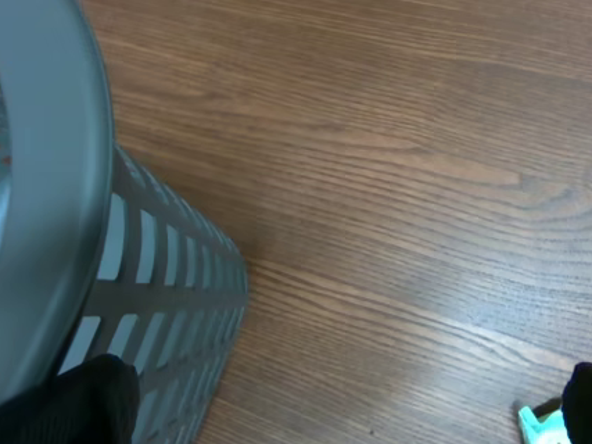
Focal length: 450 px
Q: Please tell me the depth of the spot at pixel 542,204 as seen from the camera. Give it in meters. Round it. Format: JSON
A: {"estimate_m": 0.33}
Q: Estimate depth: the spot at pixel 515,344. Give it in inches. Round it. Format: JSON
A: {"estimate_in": 12}
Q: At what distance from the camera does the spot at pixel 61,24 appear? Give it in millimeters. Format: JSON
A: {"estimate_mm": 97}
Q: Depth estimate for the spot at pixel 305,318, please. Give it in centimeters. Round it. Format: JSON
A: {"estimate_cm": 35}
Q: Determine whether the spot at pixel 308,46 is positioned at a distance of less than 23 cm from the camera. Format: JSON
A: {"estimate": false}
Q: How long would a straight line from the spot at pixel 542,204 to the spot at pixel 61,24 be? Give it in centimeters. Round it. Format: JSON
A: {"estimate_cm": 33}
